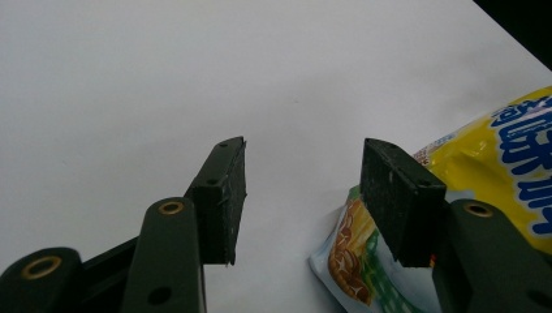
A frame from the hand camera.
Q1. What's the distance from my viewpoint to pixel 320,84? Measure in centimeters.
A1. Roughly 26.7 centimeters.

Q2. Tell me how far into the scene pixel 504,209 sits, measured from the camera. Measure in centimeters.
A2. Roughly 10.6 centimeters.

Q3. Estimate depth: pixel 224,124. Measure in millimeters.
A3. Roughly 207 millimeters.

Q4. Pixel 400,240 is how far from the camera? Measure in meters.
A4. Roughly 0.079 meters.

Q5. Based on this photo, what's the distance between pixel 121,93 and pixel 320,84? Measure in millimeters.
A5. Roughly 168 millimeters.

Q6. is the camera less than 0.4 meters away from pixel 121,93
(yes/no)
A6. Yes.

